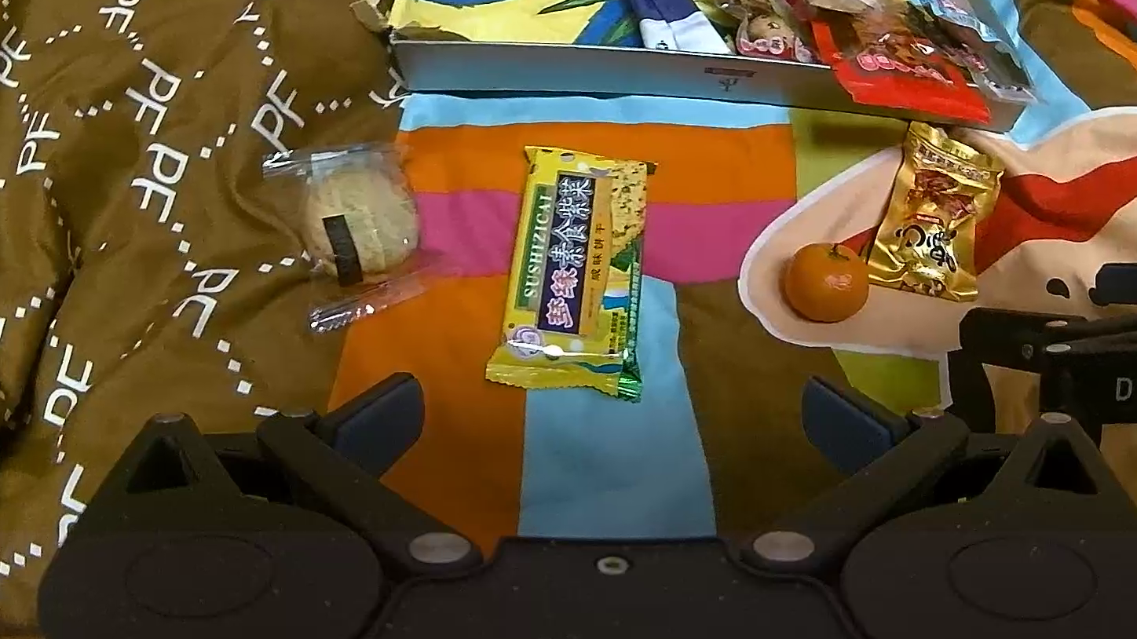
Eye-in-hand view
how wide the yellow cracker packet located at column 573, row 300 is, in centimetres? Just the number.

5.1

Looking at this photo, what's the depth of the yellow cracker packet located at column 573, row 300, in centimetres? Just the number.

22.5

